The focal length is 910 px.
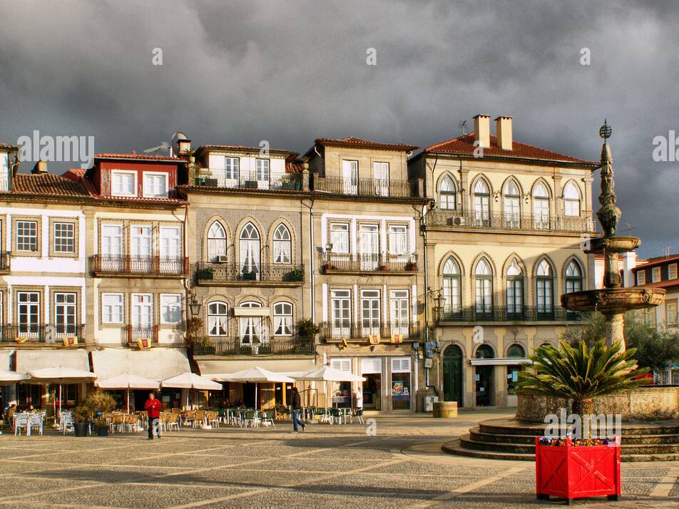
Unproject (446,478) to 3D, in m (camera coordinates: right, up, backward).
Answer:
(1.96, -4.12, -16.50)

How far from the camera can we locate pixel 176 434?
3055cm

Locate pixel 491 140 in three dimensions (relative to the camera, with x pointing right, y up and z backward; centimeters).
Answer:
(801, 605, -4783)

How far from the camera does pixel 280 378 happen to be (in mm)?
34565

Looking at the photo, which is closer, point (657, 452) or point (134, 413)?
point (657, 452)

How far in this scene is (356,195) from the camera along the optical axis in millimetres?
42450

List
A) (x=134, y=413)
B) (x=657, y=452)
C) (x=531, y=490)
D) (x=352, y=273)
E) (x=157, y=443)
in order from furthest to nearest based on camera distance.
(x=352, y=273), (x=134, y=413), (x=157, y=443), (x=657, y=452), (x=531, y=490)

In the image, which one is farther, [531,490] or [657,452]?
[657,452]

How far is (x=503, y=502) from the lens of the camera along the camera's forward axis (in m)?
13.3

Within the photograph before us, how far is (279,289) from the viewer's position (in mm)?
40881

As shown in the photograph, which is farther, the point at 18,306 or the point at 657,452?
the point at 18,306

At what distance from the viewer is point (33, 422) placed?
102 ft

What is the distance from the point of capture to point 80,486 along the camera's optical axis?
16.4 metres

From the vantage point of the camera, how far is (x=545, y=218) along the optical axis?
151ft

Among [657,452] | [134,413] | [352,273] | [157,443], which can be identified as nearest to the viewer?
[657,452]

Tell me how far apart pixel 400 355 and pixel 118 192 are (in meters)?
14.7

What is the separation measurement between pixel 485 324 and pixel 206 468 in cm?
2667

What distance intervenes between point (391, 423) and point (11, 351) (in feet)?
50.9

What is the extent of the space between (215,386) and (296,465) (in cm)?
1404

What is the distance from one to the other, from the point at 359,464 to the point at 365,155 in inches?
1008

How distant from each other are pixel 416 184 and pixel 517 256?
6.42 metres

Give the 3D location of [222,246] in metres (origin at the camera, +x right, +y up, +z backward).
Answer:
(-5.19, 0.36, -40.67)

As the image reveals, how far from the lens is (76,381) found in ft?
118
